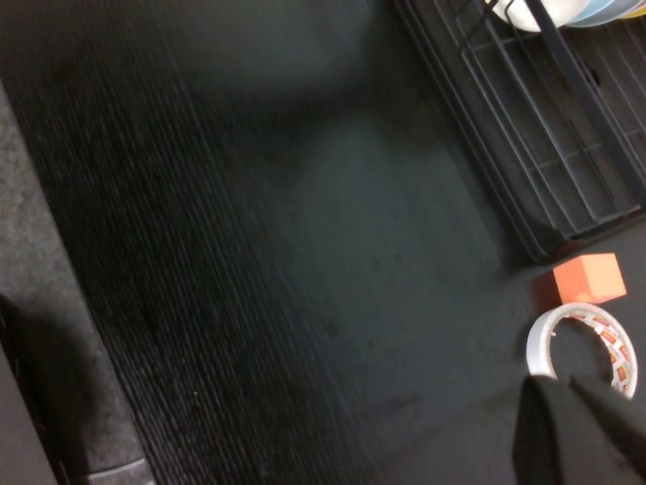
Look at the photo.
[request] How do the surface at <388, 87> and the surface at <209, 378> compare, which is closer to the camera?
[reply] The surface at <209, 378>
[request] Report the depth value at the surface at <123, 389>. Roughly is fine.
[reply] About 40 cm
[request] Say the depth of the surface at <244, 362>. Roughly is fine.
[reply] About 43 cm
